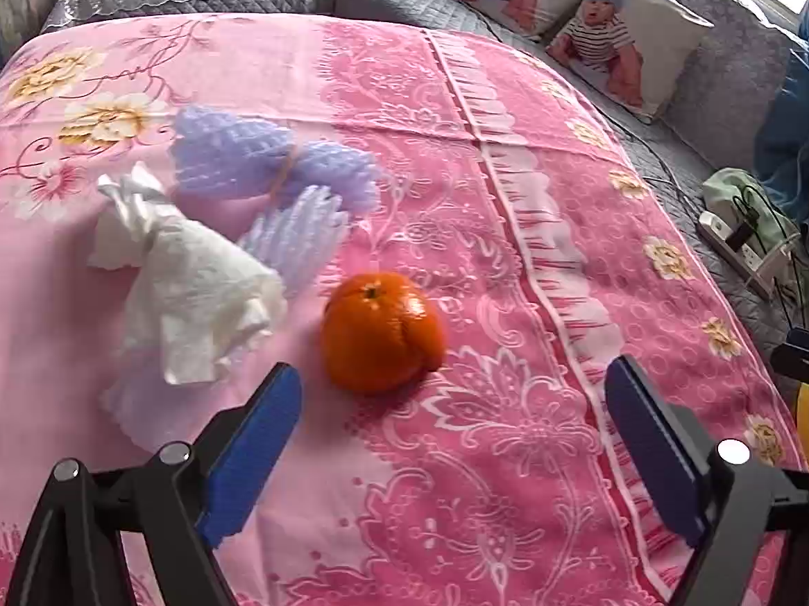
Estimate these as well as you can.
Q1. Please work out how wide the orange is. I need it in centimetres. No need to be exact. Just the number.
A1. 6

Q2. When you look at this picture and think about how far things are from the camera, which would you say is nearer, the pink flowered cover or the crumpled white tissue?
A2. crumpled white tissue

